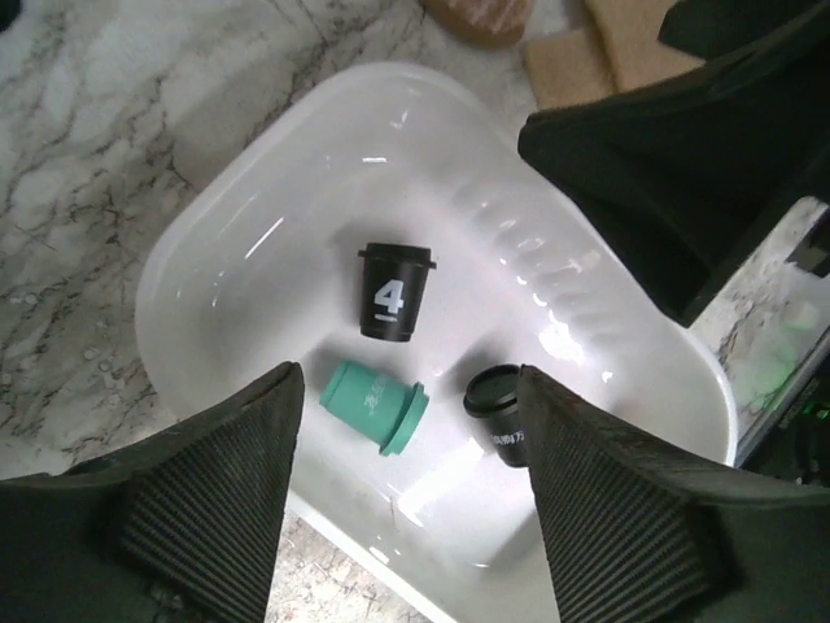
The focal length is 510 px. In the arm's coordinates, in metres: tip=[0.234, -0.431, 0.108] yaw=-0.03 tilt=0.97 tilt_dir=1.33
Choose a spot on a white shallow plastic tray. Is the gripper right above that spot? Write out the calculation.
White shallow plastic tray: pixel (391, 155)
Going straight down, the gripper lands at: (347, 364)
Offset right in the image: about 0.025 m
Offset up in the image: about 0.105 m
Image right, in the arm's axes = (cos(yaw), sin(yaw)) = (cos(-0.03), sin(-0.03)) = (1.000, -0.030)
Image up, in the arm's axes = (-sin(yaw), cos(yaw)) = (0.030, 1.000)
Move = offset right * image right + offset up * image up = 0.025 * (1.000, -0.030) + 0.105 * (0.030, 1.000) = (0.028, 0.104) m
Goal = tip + move = (0.234, -0.431) + (0.028, 0.104) = (0.262, -0.327) m
Length of the move = sqrt(0.028^2 + 0.104^2) = 0.108 m
Lined up (within 0.02 m)? 0.108 >= 0.02, so no
